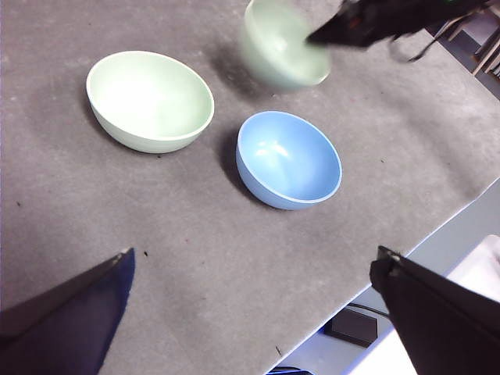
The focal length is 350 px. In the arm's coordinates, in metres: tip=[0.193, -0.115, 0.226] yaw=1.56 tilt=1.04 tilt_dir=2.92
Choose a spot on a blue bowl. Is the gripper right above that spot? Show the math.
Blue bowl: at (290, 158)
Spot straight below the gripper: (170, 371)
Gap right in the picture: about 0.125 m
Gap up in the picture: about 0.265 m
Picture right, in the arm's axes = (cos(yaw), sin(yaw)) = (cos(1.56), sin(1.56)) = (0.011, 1.000)
Picture up, in the arm's axes = (-sin(yaw), cos(yaw)) = (-1.000, 0.011)
Move = gap right * picture right + gap up * picture up = 0.125 * (0.011, 1.000) + 0.265 * (-1.000, 0.011) = (-0.264, 0.128) m
Target = tip + move = (0.193, -0.115) + (-0.264, 0.128) = (-0.071, 0.013) m
Length of the move = sqrt((-0.264)^2 + 0.128^2) = 0.293 m
Lined up (within 0.02 m)? 0.293 >= 0.02, so no
